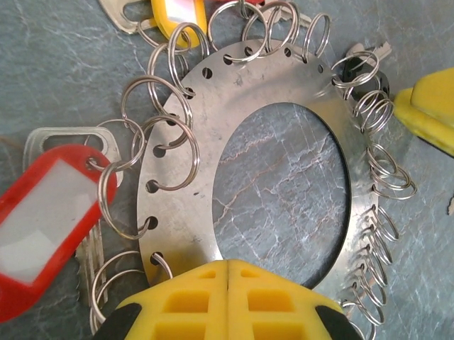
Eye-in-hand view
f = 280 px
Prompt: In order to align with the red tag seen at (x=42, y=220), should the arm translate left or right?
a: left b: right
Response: a

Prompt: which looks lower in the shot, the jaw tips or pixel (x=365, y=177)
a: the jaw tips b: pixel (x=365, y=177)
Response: a

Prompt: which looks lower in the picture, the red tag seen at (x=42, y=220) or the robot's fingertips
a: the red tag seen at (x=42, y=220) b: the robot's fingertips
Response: b

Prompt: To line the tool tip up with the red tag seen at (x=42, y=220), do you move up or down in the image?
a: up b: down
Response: a

